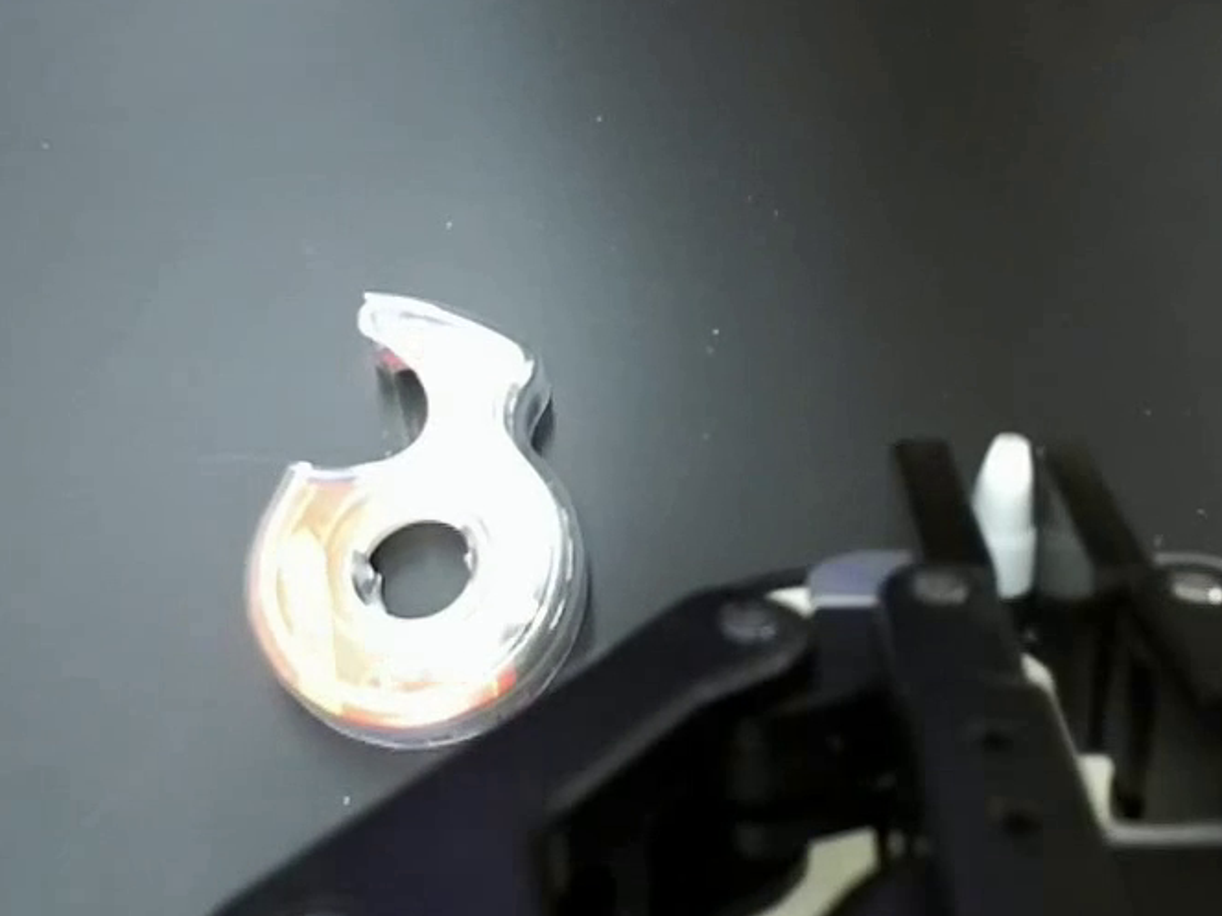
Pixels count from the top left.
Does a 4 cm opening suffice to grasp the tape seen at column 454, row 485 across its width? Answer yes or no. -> no
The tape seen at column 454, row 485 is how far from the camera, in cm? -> It's 27.9 cm away.
